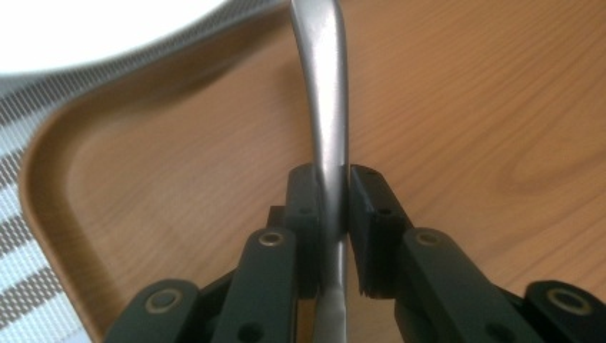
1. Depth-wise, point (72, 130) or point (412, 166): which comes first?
point (72, 130)
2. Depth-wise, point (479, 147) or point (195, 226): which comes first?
point (195, 226)
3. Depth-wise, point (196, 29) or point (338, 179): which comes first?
point (338, 179)
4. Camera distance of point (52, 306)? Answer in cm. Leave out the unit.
11.2
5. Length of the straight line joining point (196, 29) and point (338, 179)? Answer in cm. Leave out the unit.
9.1
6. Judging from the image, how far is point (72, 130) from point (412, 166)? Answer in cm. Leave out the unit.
14.0
